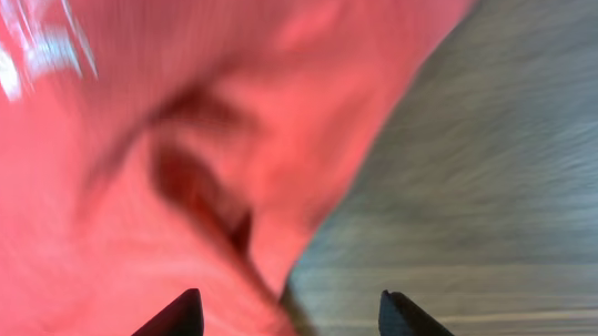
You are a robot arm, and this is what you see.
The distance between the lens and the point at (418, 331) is 7 centimeters.
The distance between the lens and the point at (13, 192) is 17 centimeters.
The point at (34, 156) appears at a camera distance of 15 centimeters.
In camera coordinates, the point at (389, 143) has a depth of 11 centimeters.
